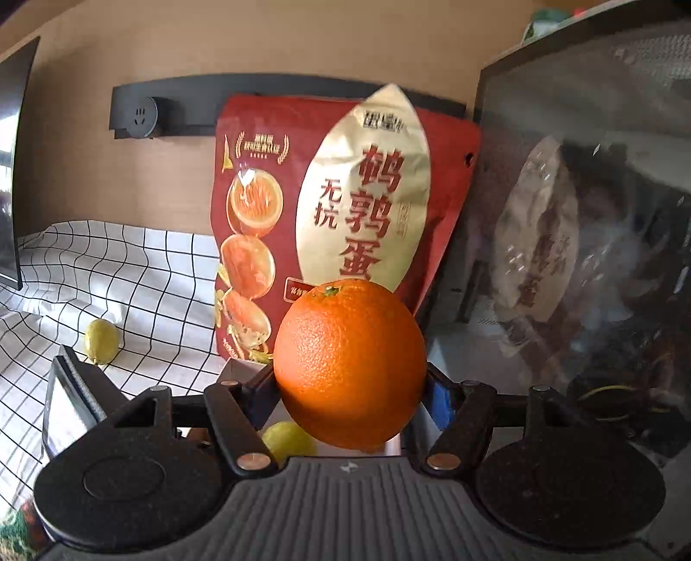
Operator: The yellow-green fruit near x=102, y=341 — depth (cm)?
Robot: 34.2 cm
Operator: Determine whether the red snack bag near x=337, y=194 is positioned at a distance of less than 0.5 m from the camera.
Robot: yes
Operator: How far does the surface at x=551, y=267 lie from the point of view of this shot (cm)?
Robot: 17.2 cm
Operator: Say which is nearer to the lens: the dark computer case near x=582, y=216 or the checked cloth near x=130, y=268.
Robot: the dark computer case
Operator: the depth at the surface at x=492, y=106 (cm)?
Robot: 23.3 cm
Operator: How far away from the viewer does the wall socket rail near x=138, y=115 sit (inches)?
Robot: 12.3 in
